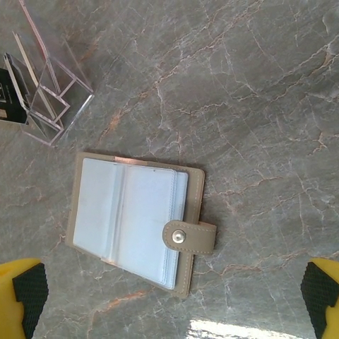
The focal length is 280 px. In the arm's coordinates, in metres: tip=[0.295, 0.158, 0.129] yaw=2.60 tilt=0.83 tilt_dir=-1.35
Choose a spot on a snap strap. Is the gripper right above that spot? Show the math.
Snap strap: pixel (191, 237)
Where the gripper would land: (276, 235)
Offset right in the image ≈ -0.052 m
Offset up in the image ≈ -0.002 m
Image right, in the arm's axes = (cos(yaw), sin(yaw)) = (cos(2.60), sin(2.60)) = (-0.857, 0.516)
Image up, in the arm's axes = (-sin(yaw), cos(yaw)) = (-0.516, -0.857)
Move = offset right × image right + offset up × image up = -0.052 × (-0.857, 0.516) + (-0.002) × (-0.516, -0.857) = (0.046, -0.025) m
Goal = tip + move = (0.295, 0.158) + (0.046, -0.025) = (0.341, 0.133) m
Distance to move = √(0.046² + (-0.025)²) = 0.052 m
Lined up (within 0.02 m)? 0.052 ≥ 0.02, so no
